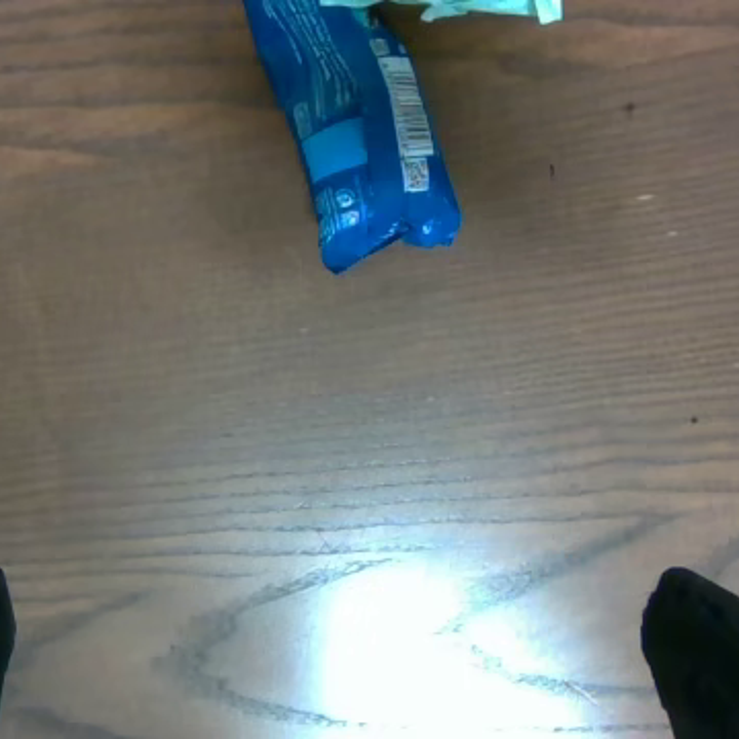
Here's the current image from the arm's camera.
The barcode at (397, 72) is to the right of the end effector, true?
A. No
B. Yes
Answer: B
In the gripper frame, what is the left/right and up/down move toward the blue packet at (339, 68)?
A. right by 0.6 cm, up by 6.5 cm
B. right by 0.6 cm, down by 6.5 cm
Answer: A
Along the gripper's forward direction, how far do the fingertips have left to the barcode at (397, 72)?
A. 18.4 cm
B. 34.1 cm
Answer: A
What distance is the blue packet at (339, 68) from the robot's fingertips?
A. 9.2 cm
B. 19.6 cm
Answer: B
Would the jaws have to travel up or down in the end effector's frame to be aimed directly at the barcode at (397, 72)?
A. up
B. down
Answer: A
